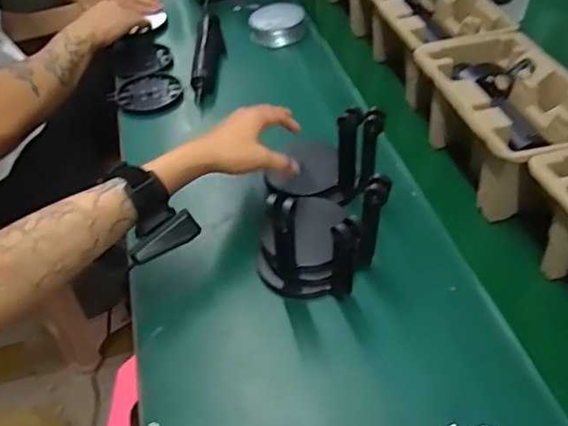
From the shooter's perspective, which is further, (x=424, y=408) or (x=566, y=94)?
(x=566, y=94)

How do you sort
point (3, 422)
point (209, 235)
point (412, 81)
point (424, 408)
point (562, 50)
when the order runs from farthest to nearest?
point (562, 50) > point (3, 422) > point (412, 81) > point (209, 235) > point (424, 408)

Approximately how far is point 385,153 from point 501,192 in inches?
5.46

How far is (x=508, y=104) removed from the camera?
658 mm

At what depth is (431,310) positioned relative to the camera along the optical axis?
0.545m

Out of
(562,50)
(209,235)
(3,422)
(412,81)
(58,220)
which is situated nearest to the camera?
(58,220)

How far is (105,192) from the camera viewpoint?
0.480 m

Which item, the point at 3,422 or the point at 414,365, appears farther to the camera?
the point at 3,422

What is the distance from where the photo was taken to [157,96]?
80.8 centimetres

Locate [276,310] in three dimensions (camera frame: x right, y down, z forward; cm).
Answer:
(-0.7, 9.9, 54.6)

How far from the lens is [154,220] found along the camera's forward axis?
1.707 ft

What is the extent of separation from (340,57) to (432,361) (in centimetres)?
71.0

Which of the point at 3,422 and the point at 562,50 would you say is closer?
the point at 3,422

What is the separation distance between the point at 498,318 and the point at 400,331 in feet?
0.313

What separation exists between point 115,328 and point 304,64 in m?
0.766

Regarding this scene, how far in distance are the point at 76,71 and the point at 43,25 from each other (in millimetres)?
378

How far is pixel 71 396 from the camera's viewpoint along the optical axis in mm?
1252

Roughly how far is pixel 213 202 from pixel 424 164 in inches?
11.41

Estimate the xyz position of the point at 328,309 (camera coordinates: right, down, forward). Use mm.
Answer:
(45, 97, 548)

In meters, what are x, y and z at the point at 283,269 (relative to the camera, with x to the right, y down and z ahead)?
(-0.001, 0.058, 0.552)

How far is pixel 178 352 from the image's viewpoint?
1.690ft

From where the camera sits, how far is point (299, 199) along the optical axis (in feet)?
2.025

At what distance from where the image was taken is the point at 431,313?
21.39 inches
